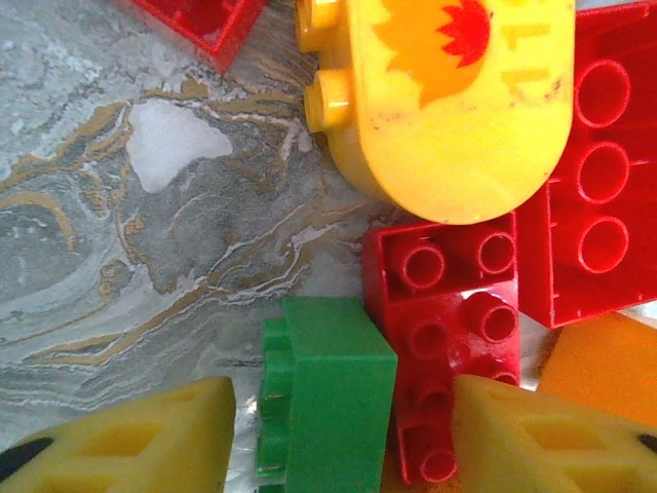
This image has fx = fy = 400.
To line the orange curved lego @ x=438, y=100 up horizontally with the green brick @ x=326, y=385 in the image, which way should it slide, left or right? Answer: left
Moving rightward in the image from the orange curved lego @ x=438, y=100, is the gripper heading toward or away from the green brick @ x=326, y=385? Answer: away from
